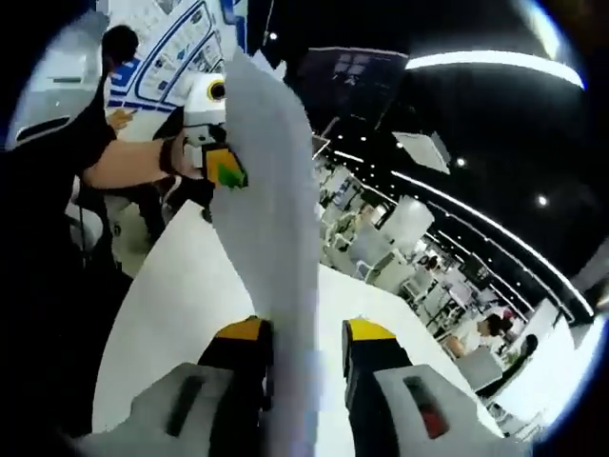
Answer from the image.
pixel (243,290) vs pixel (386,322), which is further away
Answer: pixel (386,322)
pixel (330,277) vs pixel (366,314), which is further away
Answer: pixel (330,277)
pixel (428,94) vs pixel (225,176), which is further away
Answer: pixel (428,94)
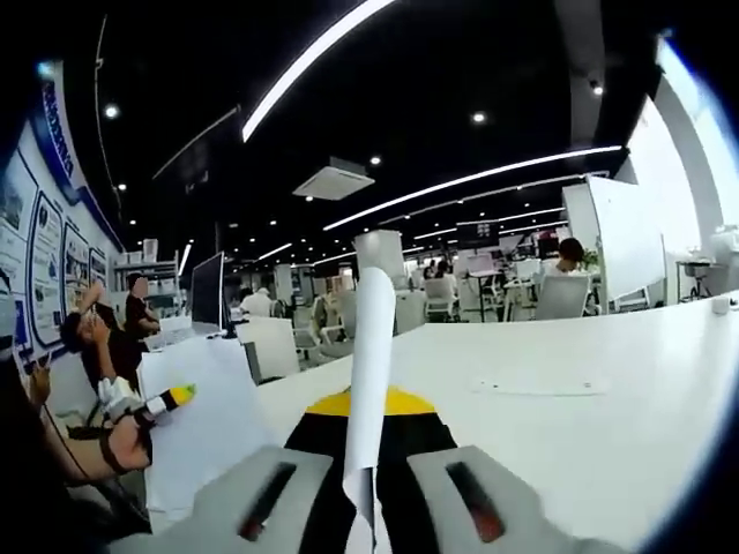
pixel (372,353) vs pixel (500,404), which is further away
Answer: pixel (500,404)
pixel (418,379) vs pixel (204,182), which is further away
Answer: pixel (204,182)
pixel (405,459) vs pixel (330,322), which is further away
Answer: pixel (330,322)
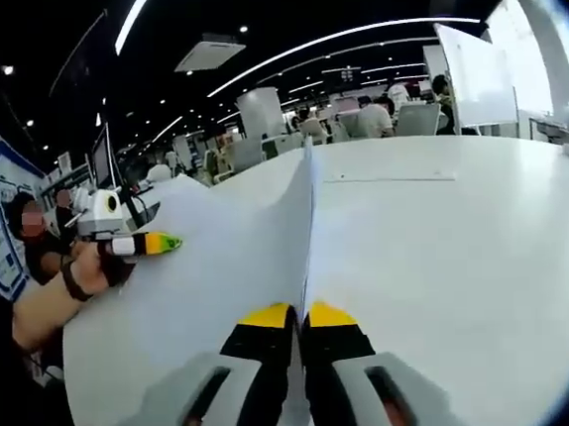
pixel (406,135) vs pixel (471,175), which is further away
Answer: pixel (406,135)
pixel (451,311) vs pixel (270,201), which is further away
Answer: pixel (270,201)
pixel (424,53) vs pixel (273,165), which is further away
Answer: pixel (424,53)
